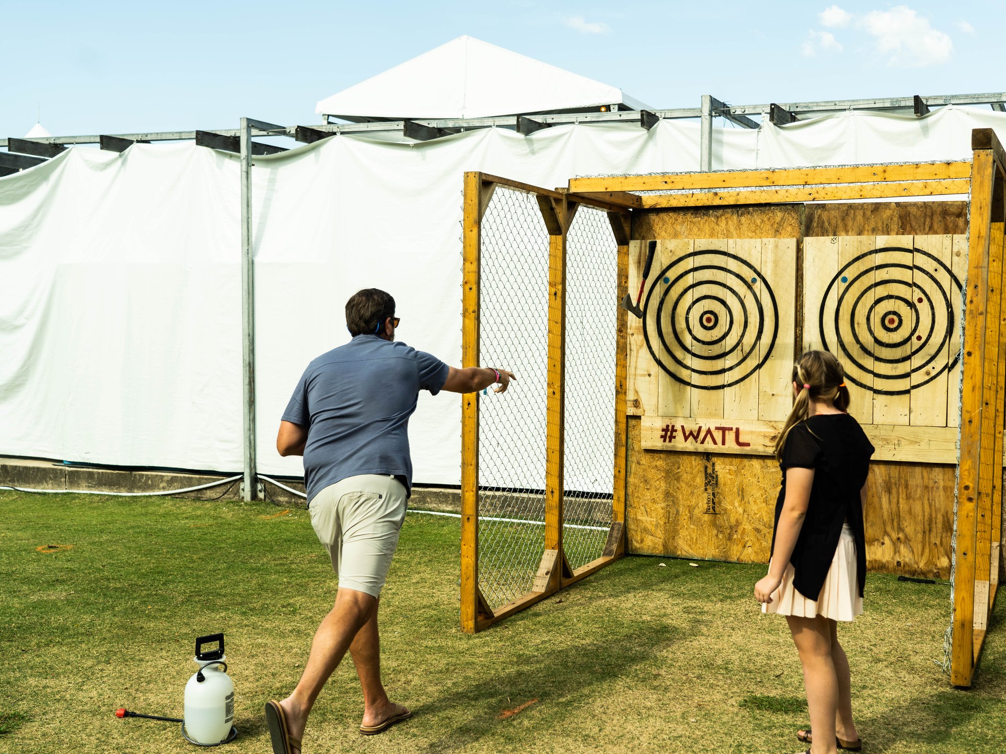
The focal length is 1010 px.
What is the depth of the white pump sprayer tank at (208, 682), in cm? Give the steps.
Edge pixels: (210, 634), (207, 745)
Real size ≈ 38.3 cm
Size in pixels = √((210 − 207)² + (745 − 634)²) = 111 px
Distance from the camera = focal length × real size / size in pixels = 1010 × 38.3 / 111 = 348.5 cm
